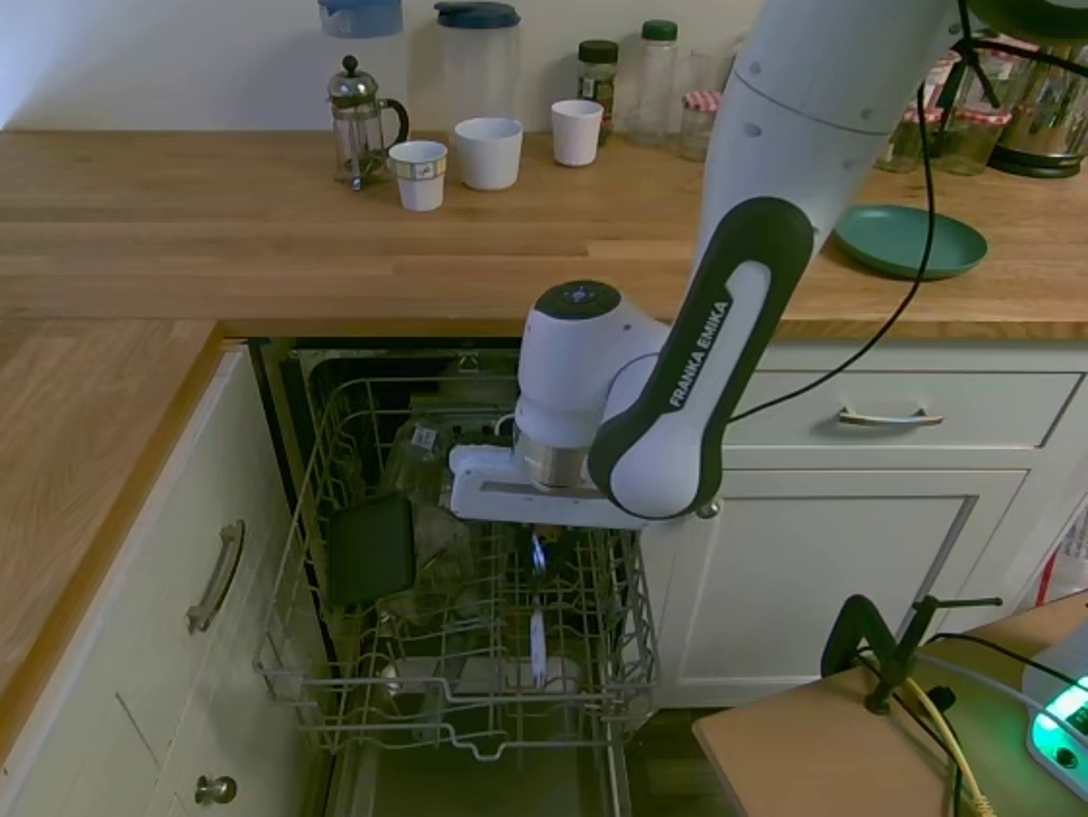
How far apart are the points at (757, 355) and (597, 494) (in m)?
0.268
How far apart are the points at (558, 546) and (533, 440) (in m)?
0.164
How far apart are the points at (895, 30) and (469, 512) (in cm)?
52.3
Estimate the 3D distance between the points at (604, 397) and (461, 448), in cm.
15.6
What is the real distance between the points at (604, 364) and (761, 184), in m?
0.198
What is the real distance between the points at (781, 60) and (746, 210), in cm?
8.9
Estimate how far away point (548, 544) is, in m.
0.791
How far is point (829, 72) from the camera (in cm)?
45.2
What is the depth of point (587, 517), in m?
0.754
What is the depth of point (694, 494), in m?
0.564
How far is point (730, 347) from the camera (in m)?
0.513
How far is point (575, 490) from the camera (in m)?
0.738
